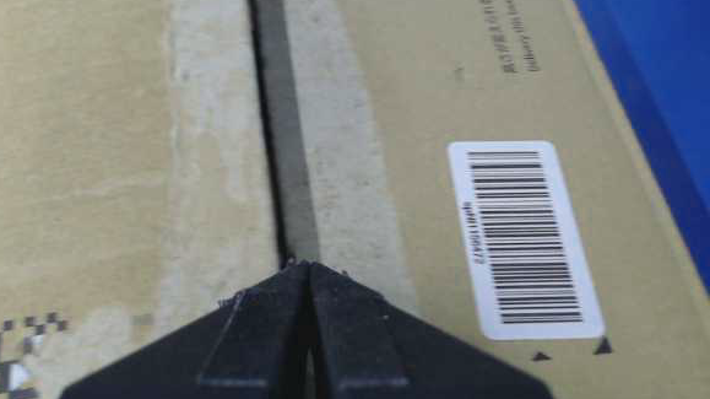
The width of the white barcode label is 0.025 m.
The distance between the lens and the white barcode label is 0.165 m.
